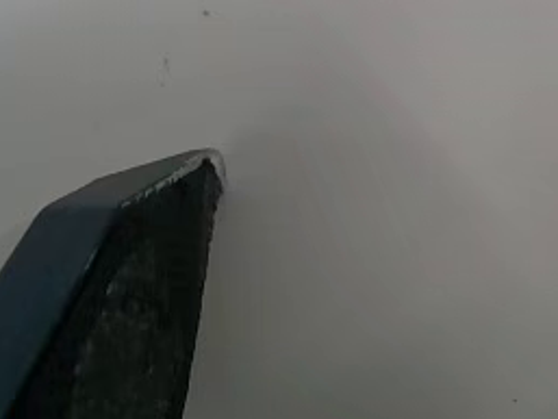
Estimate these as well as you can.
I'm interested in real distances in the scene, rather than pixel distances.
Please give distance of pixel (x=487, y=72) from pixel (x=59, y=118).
Pixel (x=59, y=118) lies at a distance from pixel (x=487, y=72) of about 0.054 meters.
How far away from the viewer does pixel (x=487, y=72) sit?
The distance from the camera to pixel (x=487, y=72) is 0.105 meters.
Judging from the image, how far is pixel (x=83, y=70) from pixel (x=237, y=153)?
From pixel (x=83, y=70) to pixel (x=237, y=153) it is 0.025 meters.
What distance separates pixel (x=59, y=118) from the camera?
Relative to the camera, pixel (x=59, y=118) sits at a depth of 0.112 meters.
